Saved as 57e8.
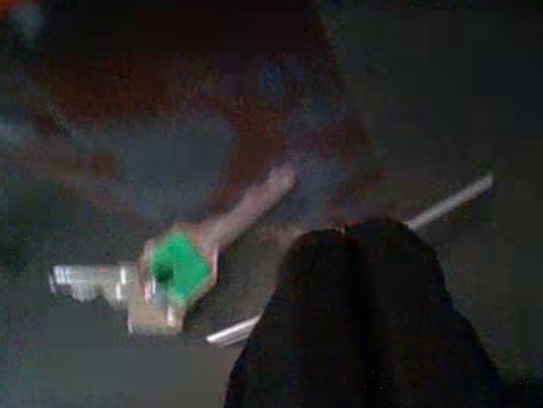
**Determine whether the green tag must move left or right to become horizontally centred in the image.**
right

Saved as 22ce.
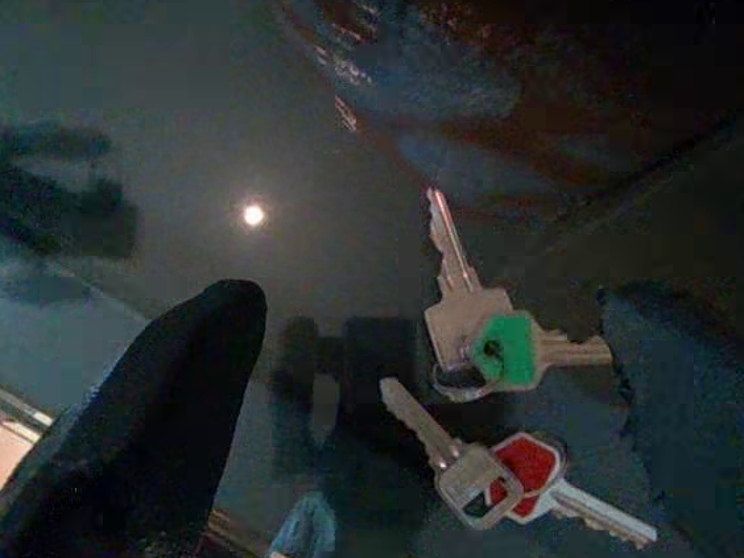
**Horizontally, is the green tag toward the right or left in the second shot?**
right

